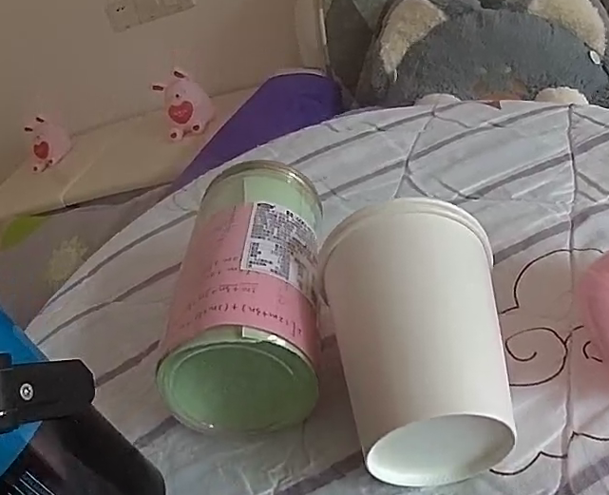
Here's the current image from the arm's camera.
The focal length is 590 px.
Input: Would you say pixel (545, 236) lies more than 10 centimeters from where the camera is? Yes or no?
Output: Yes
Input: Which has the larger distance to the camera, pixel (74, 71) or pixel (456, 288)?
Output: Pixel (74, 71)
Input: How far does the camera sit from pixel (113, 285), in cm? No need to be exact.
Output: 38 centimeters
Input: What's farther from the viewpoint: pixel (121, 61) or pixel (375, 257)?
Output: Pixel (121, 61)
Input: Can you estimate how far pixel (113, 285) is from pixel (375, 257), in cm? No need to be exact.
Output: 23 centimeters
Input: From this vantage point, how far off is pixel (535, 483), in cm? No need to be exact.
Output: 19 centimeters
